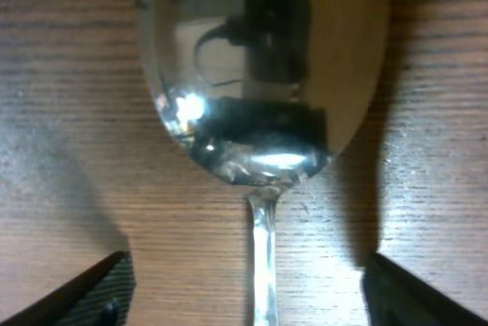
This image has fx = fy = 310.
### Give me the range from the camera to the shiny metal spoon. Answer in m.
0.054

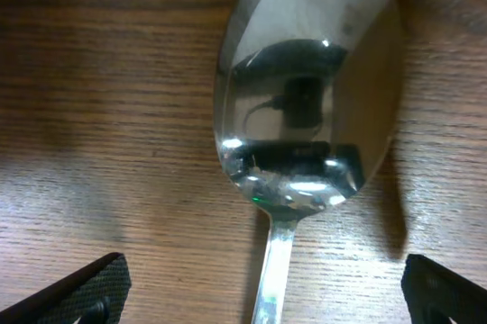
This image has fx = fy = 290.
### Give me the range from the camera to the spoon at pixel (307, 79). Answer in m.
0.067

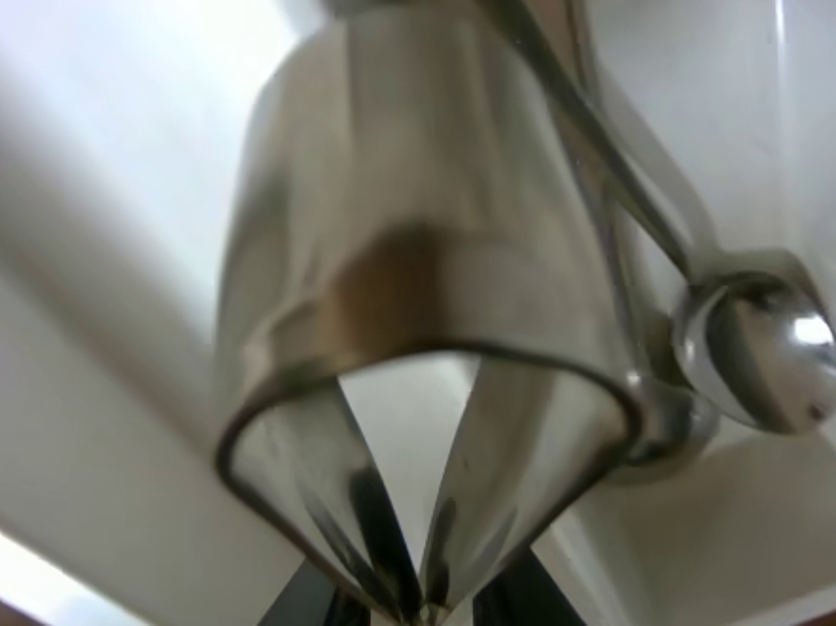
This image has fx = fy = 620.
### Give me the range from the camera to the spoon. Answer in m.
0.166

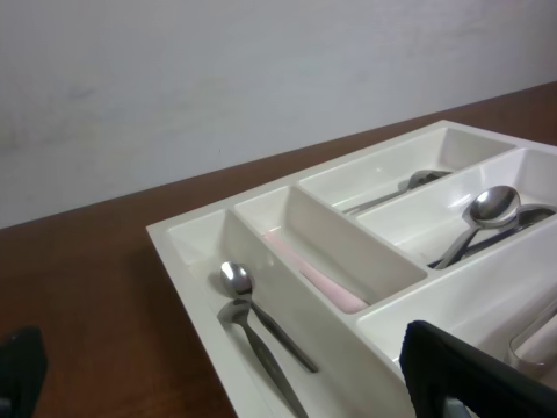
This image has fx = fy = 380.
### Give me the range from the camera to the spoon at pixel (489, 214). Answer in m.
0.378

